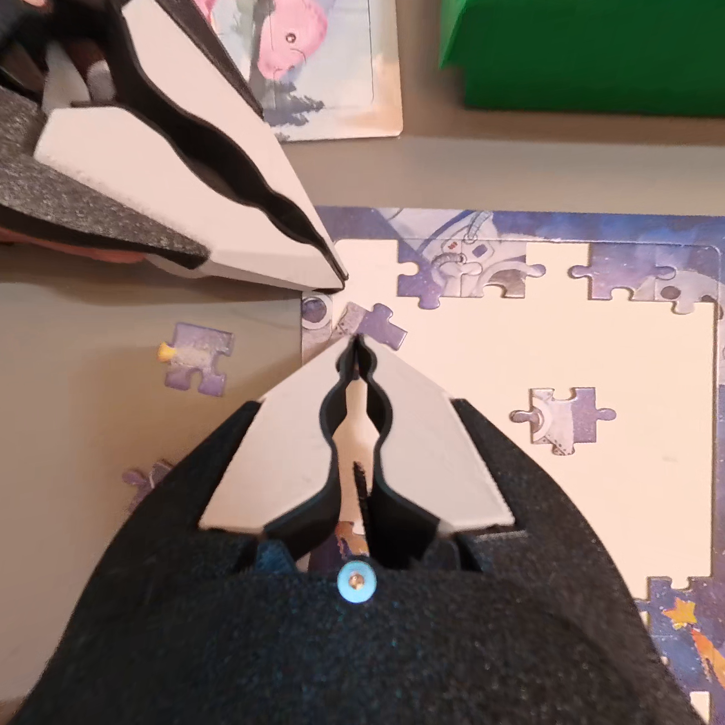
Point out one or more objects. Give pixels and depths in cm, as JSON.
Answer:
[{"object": "green box", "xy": [605, 43], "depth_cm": 12.6}]

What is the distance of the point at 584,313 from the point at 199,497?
17.9 centimetres

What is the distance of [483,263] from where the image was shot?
162mm

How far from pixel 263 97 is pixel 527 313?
164 mm

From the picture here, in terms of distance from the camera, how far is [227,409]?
156 millimetres

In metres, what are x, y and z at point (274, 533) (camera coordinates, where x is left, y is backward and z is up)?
(0.017, -0.062, -0.033)

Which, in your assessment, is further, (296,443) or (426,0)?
(426,0)

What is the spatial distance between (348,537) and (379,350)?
96 mm

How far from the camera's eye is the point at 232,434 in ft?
0.27

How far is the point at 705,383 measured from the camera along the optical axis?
0.16 meters

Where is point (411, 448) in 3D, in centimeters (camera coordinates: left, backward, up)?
(-1.2, -8.0, -2.1)

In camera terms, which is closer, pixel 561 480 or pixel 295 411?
pixel 295 411

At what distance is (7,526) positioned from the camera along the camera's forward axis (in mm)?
151

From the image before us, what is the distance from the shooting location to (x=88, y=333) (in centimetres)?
15.5

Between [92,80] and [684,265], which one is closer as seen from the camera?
[92,80]

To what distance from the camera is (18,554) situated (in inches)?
5.94

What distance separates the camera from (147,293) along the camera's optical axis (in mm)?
157

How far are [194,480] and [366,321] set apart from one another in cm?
10.6
